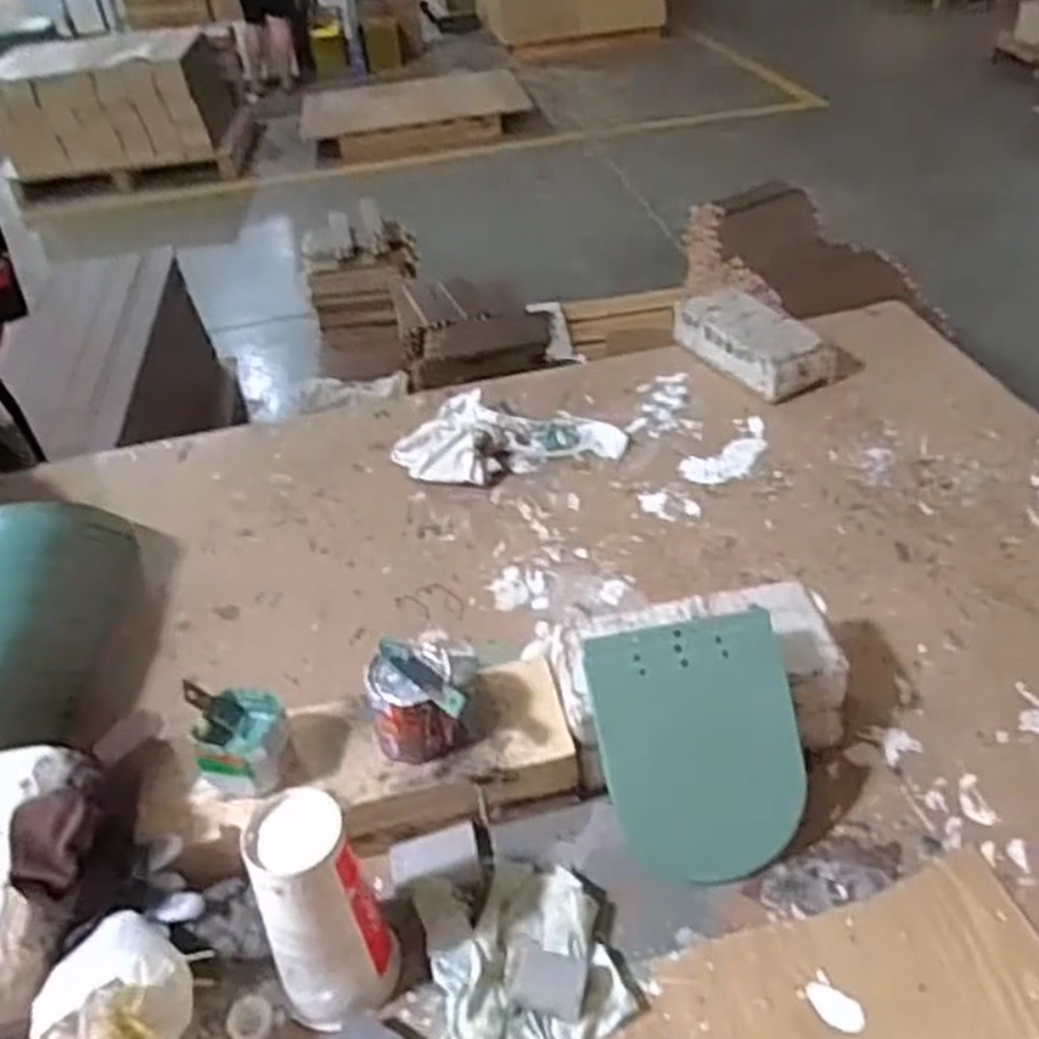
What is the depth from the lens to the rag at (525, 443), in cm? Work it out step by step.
Opposite edges: (403, 437), (625, 450)
Real size parallel to the image plane ≈ 27.2 cm
Apparent size = √((625 - 403)² + (450 - 437)²) = 222 px
Focal length ≈ 940 px
Distance from the camera = focal length · real size / apparent size = 940 · 27.2 / 222 = 115.2 cm
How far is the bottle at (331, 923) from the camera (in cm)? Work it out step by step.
Opposite edges: (271, 797), (362, 1015)
Real size parallel to the image plane ≈ 15.6 cm
Apparent size = √((362 - 271)² + (1015 - 797)²) = 236 px
Distance from the camera = focal length · real size / apparent size = 940 · 15.6 / 236 = 62.1 cm
